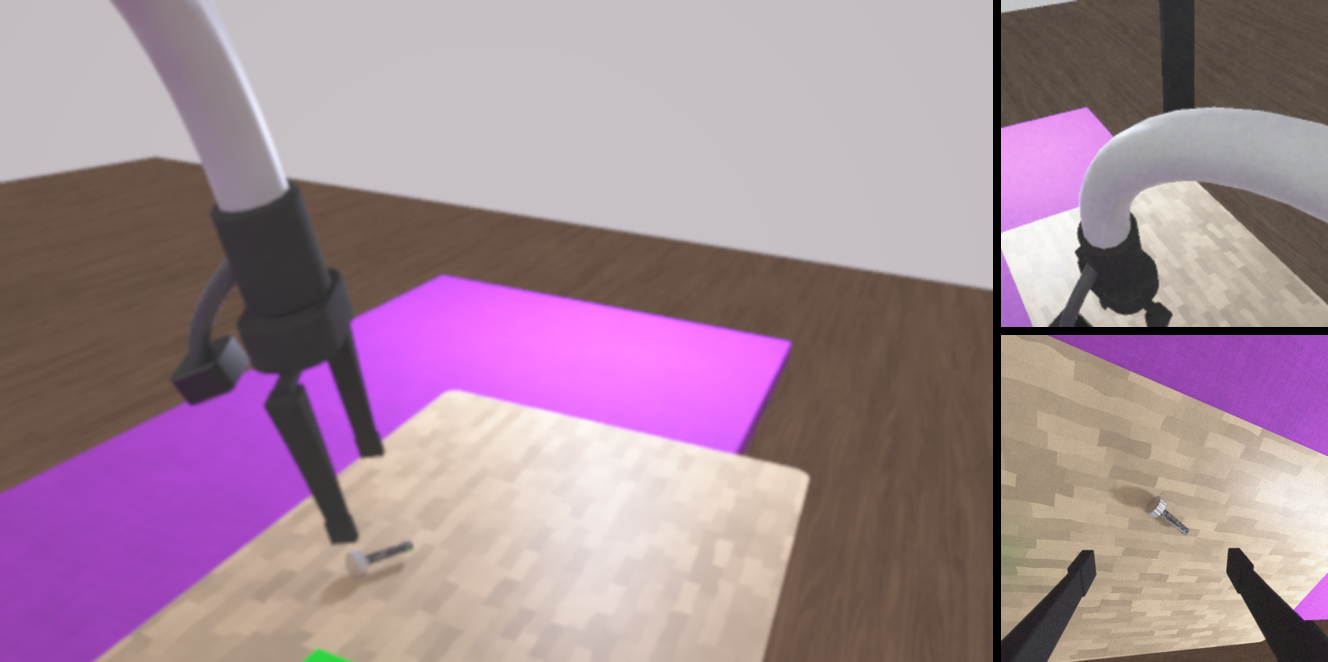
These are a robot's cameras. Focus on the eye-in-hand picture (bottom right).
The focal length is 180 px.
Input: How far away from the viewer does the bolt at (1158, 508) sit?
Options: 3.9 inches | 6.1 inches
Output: 6.1 inches
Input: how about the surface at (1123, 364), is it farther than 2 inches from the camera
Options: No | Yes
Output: Yes
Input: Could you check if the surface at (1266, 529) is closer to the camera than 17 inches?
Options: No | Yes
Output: Yes
